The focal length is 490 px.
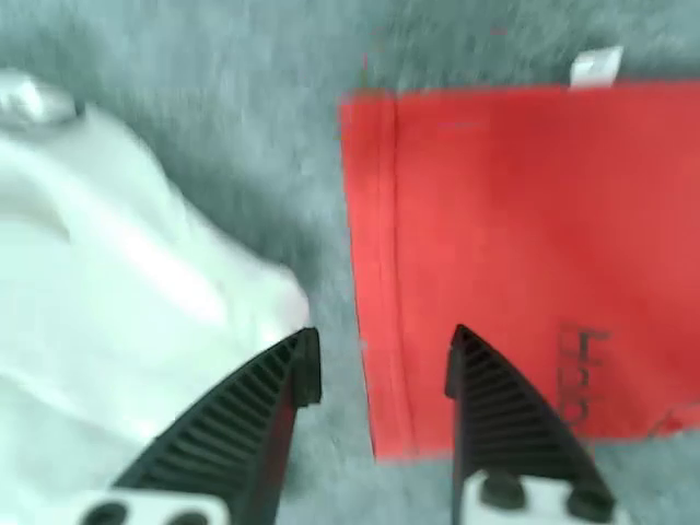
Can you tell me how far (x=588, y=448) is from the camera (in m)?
0.22

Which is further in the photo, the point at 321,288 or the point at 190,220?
the point at 321,288

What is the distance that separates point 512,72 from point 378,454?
16.3cm

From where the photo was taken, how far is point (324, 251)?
0.633 ft

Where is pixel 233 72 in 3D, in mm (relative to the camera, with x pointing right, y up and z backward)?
(-41, 68, -176)

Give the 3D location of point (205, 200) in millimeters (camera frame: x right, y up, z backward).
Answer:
(-54, 24, -188)

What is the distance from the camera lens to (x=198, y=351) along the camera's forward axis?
0.14m

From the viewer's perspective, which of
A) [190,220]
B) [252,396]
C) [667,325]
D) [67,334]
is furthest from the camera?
[667,325]

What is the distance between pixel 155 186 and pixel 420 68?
0.330 feet

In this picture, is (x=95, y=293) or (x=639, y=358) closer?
(x=95, y=293)

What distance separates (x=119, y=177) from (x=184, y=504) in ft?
0.39

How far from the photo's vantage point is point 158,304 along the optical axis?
0.474 feet

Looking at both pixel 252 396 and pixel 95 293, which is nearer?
pixel 252 396

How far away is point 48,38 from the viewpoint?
174mm

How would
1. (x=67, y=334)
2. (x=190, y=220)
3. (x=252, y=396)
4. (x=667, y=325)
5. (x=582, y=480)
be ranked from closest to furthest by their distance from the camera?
(x=582, y=480)
(x=252, y=396)
(x=67, y=334)
(x=190, y=220)
(x=667, y=325)

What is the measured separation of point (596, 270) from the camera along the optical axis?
0.19 m

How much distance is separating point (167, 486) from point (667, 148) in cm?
18.9

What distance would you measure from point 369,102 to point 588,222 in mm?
93

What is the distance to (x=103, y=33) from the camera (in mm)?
173

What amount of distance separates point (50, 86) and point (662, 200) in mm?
227

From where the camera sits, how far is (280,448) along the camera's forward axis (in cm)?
10.4

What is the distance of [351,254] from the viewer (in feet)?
0.63

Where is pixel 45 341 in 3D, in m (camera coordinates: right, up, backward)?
(-0.075, -0.019, -0.123)
